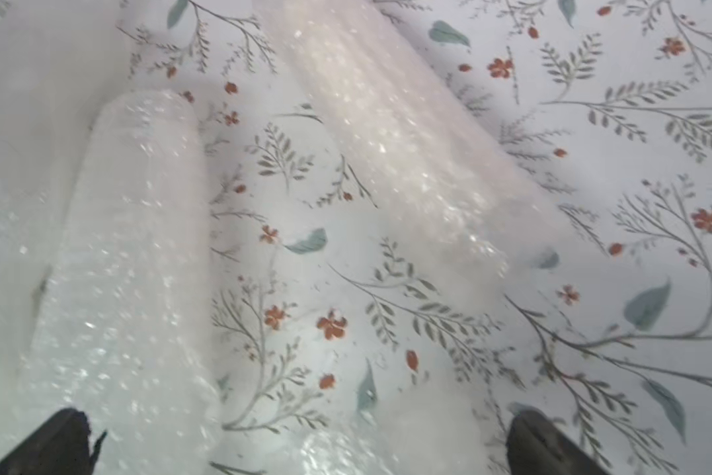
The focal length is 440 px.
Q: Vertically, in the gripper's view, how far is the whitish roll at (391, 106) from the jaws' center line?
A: Up: 0.6 in.
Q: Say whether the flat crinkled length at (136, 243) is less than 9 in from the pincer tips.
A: Yes.
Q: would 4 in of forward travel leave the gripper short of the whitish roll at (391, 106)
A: Yes.
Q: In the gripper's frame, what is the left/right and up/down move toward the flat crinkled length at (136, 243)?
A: Left: 3.3 in, then down: 1.5 in.
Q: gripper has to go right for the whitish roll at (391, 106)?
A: Yes.
